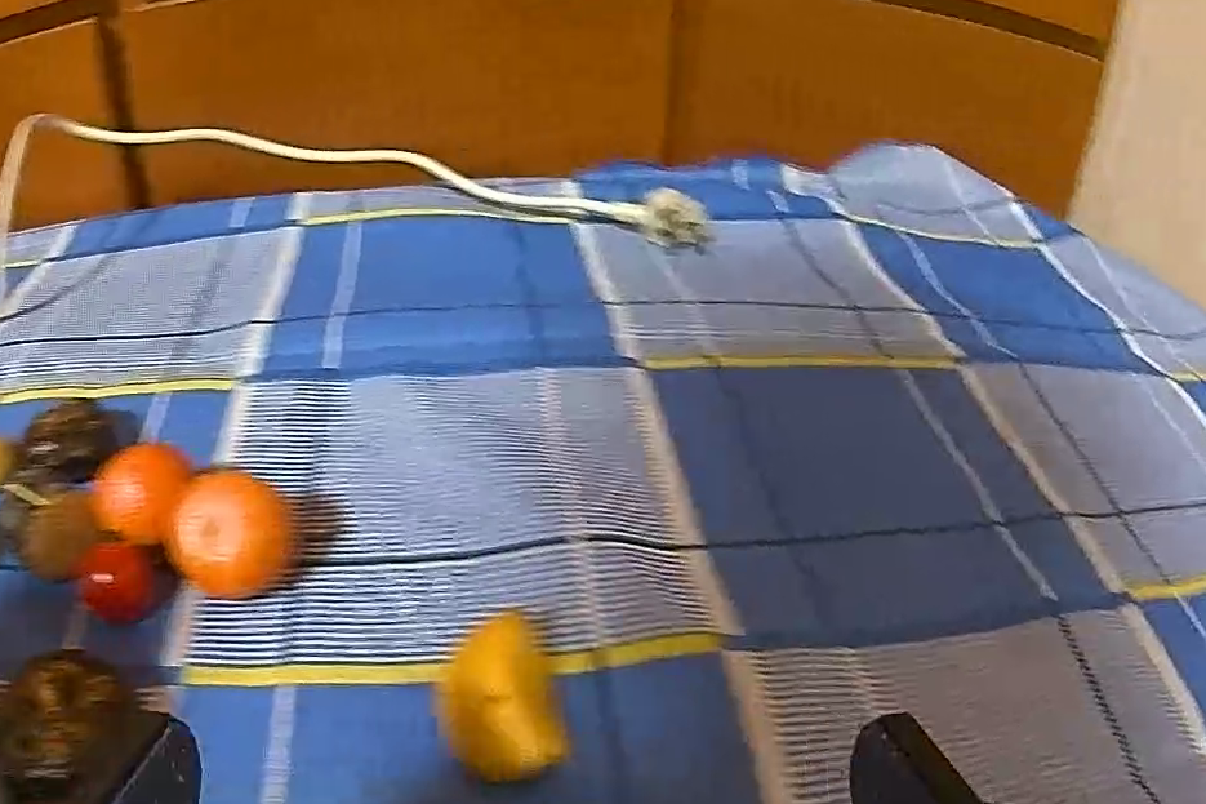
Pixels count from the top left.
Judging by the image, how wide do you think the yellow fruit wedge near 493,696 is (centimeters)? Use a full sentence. For the yellow fruit wedge near 493,696, the width is 3.2 centimeters.
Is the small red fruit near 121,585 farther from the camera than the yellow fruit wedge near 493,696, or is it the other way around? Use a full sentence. Of the small red fruit near 121,585 and the yellow fruit wedge near 493,696, the one with the larger depth is the small red fruit.
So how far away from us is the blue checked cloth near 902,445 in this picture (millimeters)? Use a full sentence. The depth of the blue checked cloth near 902,445 is 314 millimeters.
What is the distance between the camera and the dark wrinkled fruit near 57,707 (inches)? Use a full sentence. Looking through the camera, the dark wrinkled fruit near 57,707 is about 7.3 inches away.
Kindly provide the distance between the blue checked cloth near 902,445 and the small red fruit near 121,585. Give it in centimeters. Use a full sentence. A string stretched from the blue checked cloth near 902,445 to the small red fruit near 121,585 would measure 30.8 centimeters.
